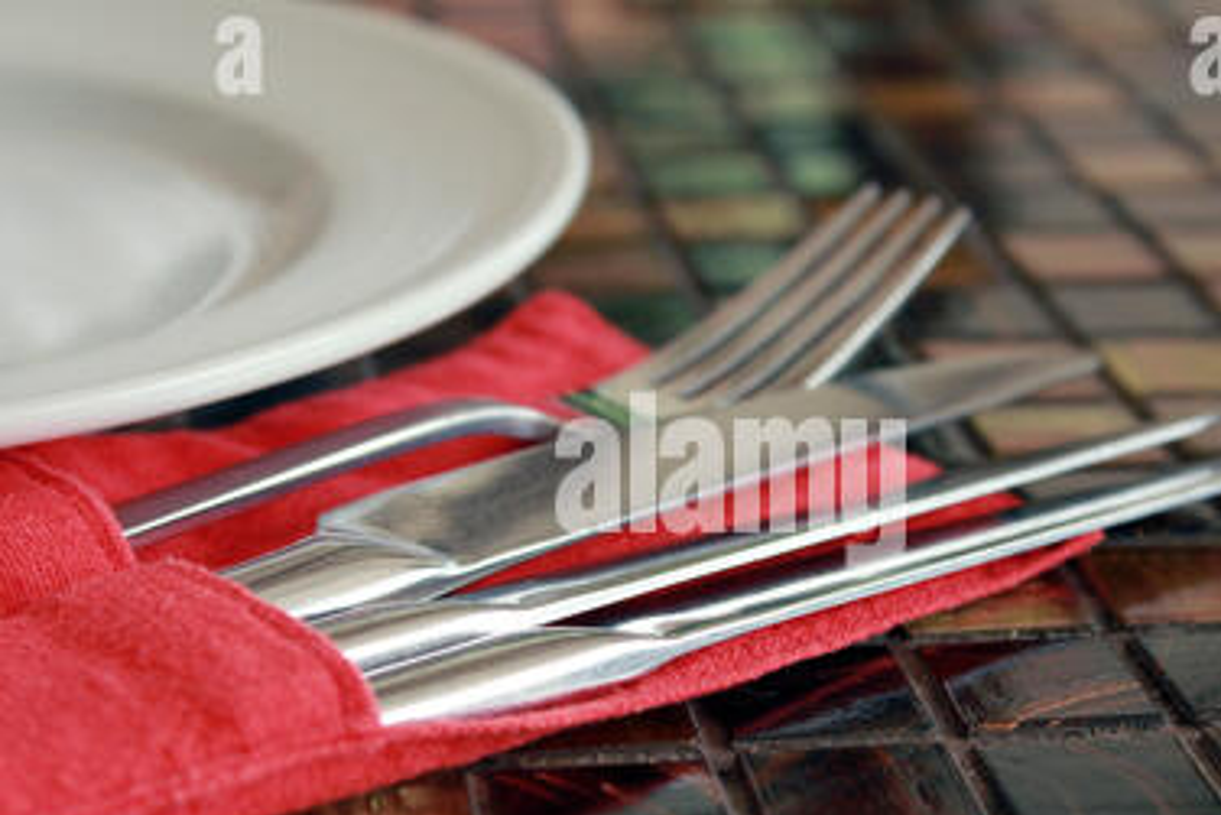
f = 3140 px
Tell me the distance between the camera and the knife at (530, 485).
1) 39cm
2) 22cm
1) 39cm
